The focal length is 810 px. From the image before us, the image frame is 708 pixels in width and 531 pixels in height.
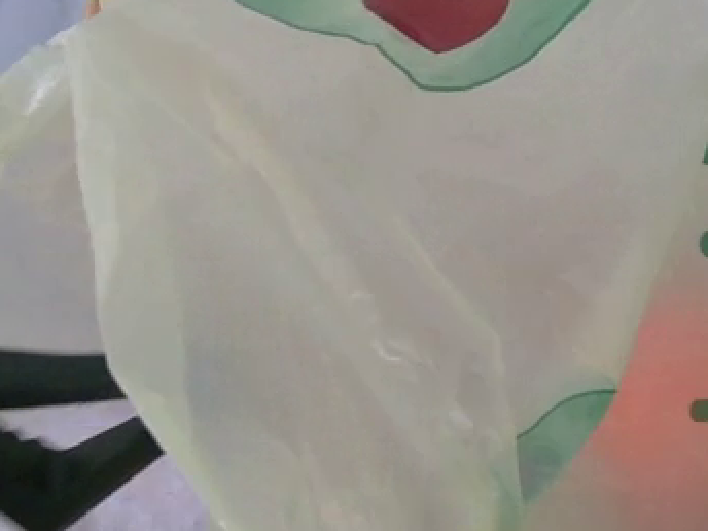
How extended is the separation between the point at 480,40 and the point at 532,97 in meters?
0.023

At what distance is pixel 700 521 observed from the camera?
0.211 metres

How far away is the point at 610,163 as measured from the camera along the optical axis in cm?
24.2

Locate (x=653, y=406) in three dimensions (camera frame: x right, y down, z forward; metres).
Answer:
(0.087, 0.041, 0.225)

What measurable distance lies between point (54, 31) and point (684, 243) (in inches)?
25.95

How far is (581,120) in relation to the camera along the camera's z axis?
0.800ft

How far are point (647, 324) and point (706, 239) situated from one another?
0.031 metres

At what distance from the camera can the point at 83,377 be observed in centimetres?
18.3

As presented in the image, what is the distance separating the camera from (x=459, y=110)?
0.821 feet

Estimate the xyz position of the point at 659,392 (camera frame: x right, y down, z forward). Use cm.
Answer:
(8.9, 3.7, 22.6)

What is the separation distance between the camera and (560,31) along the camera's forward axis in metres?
0.244

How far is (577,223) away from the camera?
0.245 metres

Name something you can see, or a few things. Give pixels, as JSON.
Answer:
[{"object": "film", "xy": [400, 348]}]

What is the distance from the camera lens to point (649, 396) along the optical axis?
8.93 inches
